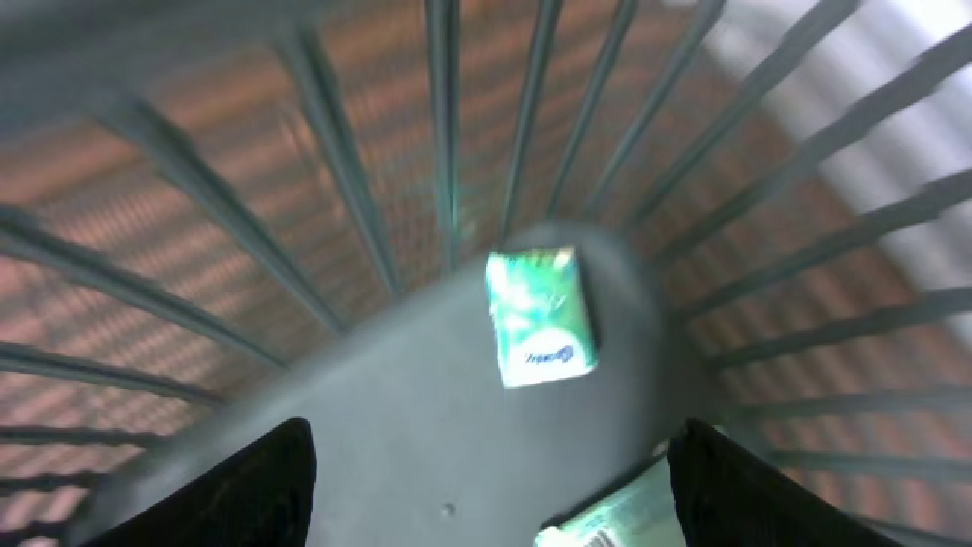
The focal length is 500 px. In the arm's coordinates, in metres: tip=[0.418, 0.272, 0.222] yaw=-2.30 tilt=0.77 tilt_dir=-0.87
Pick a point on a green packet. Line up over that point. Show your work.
Green packet: pixel (538, 310)
Going straight down, the gripper lands at: (440, 434)
Offset right in the picture ~ 0.053 m
Offset up in the picture ~ 0.069 m
Picture right, in the arm's axes = (cos(yaw), sin(yaw)) = (cos(-2.30), sin(-2.30)) = (-0.666, -0.746)
Picture up, in the arm's axes = (-sin(yaw), cos(yaw)) = (0.746, -0.666)
Move = offset right * picture right + offset up * picture up = 0.053 * (-0.666, -0.746) + 0.069 * (0.746, -0.666) = (0.016, -0.085) m
Goal = tip + move = (0.418, 0.272) + (0.016, -0.085) = (0.434, 0.187) m
Distance to move = sqrt(0.016**2 + (-0.085)**2) = 0.086 m
Lined up before the move (within 0.02 m)? 0.086 >= 0.02, so no
